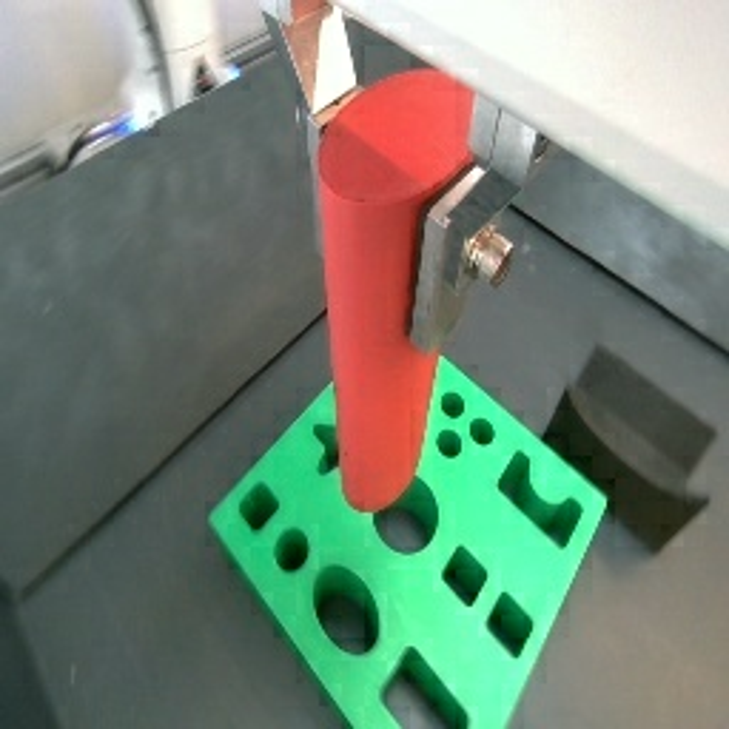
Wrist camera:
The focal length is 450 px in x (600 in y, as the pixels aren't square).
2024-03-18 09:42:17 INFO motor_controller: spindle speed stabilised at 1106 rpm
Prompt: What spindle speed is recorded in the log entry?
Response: 1106 rpm.

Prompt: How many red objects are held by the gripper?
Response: One red object.

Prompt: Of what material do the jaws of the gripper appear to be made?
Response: The jaws appear to be made of metal.

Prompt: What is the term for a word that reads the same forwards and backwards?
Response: Such a word is called a palindrome.

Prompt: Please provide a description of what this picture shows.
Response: A robotic gripper holds a red rounded peg above a green board with variously shaped holes, while a dark block with a curved face rests nearby on a grey surface.

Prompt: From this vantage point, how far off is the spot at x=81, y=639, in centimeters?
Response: 35.8 cm

